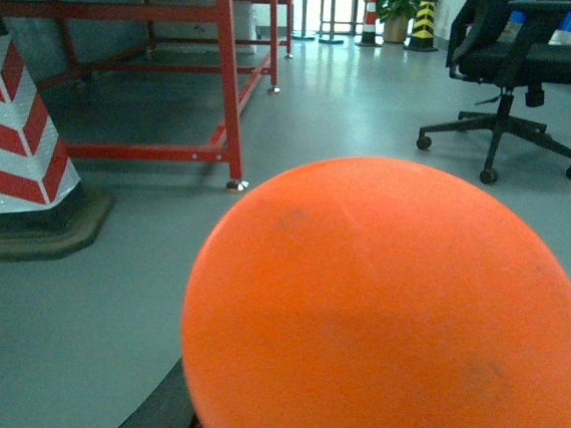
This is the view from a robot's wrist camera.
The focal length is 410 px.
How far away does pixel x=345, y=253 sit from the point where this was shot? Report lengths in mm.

About 66 millimeters from the camera.

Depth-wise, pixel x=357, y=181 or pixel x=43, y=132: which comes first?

Pixel x=357, y=181, I think.

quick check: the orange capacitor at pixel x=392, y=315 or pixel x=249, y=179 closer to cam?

Going with the orange capacitor at pixel x=392, y=315.

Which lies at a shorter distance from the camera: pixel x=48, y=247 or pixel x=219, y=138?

Should be pixel x=48, y=247.

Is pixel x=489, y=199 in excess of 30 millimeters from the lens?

Yes

